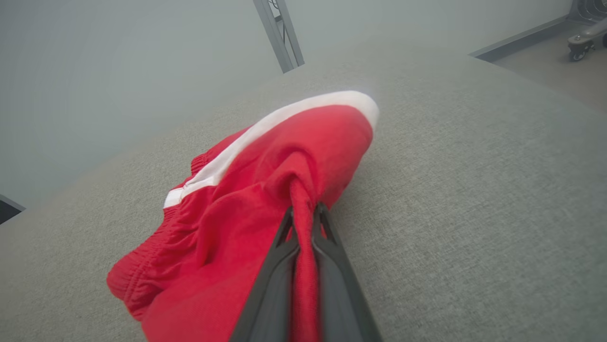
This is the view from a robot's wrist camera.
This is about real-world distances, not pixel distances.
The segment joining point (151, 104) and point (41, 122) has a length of twenty-eight centimetres.
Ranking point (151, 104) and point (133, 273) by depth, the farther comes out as point (151, 104).
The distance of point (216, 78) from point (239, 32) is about thirteen centimetres.
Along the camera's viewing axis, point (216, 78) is sixty-three centimetres out.
